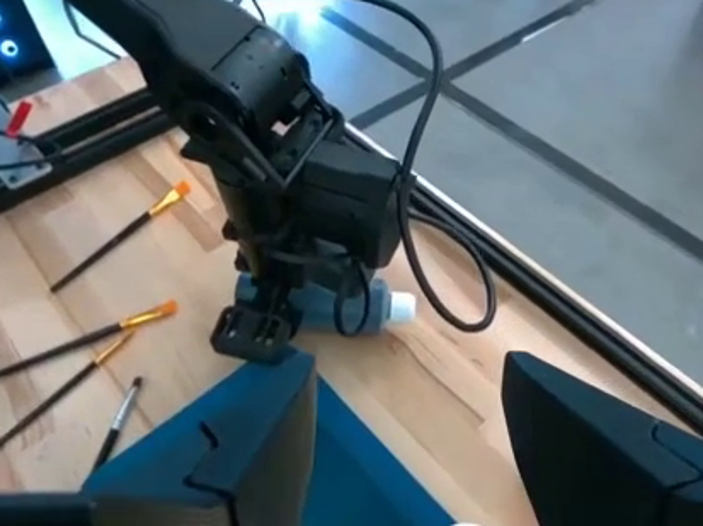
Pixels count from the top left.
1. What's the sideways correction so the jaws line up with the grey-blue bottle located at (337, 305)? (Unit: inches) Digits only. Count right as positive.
-1.5
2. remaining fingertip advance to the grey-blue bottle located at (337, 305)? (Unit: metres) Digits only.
0.334
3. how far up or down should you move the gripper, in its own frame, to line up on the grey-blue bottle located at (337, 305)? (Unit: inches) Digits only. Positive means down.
4.9
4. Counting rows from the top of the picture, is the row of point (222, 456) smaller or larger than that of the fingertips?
larger
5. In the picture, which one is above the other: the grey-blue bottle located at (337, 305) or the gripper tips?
the grey-blue bottle located at (337, 305)
